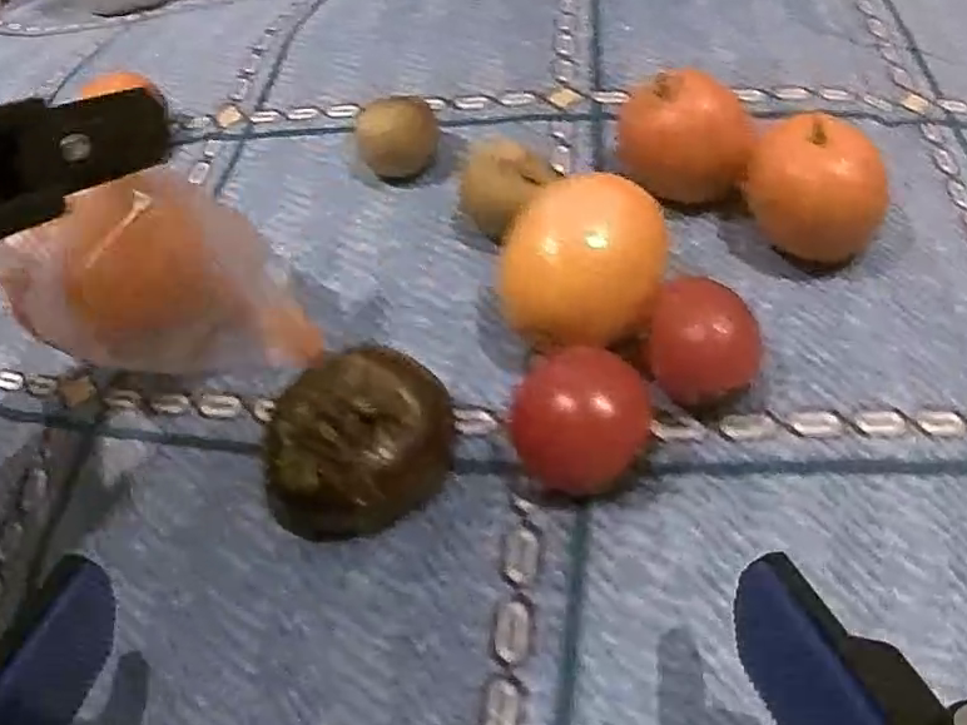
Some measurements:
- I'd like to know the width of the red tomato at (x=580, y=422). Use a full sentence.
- The physical width of the red tomato at (x=580, y=422) comes out to 2.8 cm.
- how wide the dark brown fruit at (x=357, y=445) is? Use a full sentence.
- The estimated width of the dark brown fruit at (x=357, y=445) is 4.1 cm.
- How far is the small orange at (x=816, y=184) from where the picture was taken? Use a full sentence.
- The small orange at (x=816, y=184) appears at a camera distance of 16.6 cm.
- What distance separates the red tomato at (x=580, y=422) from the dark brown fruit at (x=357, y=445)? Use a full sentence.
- distance from the red tomato at (x=580, y=422) to the dark brown fruit at (x=357, y=445) is roughly 4.5 cm
